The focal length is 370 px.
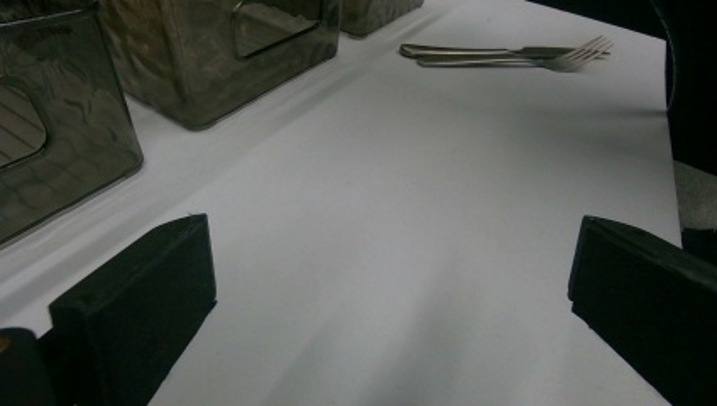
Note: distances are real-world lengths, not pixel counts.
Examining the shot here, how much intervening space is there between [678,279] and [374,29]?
1.093ft

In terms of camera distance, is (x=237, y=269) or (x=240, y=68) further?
(x=240, y=68)

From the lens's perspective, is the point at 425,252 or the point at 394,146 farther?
the point at 394,146

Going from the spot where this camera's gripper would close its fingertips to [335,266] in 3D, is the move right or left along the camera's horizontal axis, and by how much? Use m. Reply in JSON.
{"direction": "left", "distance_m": 0.020}

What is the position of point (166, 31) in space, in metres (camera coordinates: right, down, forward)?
(-0.090, -0.081, 0.172)

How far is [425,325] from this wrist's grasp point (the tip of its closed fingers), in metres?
0.058

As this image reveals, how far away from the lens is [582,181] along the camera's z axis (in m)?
0.230

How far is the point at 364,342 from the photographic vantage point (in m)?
0.141

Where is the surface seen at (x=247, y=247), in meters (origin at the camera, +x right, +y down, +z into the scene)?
(-0.049, 0.020, 0.163)

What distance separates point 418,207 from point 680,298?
136mm

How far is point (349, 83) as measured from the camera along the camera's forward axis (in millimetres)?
272

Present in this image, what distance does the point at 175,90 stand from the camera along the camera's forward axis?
19.5cm

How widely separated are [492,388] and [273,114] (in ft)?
0.624

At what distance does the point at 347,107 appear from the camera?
25.1 centimetres

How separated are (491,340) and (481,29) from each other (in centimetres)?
34.5

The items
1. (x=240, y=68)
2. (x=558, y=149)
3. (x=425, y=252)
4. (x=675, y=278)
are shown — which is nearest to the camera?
(x=675, y=278)

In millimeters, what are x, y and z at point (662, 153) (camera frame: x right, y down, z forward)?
(222, -37, 267)

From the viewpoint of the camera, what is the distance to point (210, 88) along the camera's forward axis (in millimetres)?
201

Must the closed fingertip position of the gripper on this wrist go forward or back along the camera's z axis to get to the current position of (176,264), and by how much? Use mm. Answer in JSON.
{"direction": "back", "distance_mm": 39}

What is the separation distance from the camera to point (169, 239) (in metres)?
0.076

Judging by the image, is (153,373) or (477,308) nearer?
(153,373)

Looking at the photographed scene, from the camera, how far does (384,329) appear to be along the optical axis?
0.146 m

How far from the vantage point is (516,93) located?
0.299 meters

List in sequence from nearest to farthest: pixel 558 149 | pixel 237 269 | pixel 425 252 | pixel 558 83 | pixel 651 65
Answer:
pixel 237 269 < pixel 425 252 < pixel 558 149 < pixel 558 83 < pixel 651 65

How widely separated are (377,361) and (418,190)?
0.097m

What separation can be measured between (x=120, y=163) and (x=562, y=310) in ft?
0.706

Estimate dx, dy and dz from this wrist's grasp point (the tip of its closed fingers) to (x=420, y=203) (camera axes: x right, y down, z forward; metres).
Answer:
(0.023, -0.007, 0.083)
